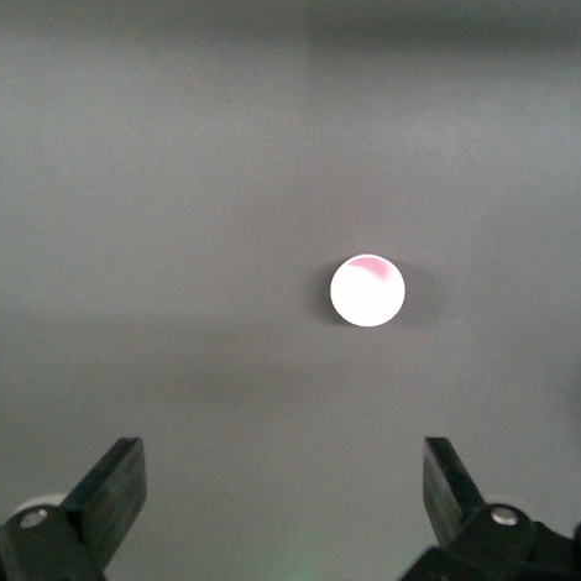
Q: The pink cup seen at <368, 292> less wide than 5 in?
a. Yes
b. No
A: a
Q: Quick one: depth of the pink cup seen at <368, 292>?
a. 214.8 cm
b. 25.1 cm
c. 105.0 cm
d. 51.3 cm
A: d
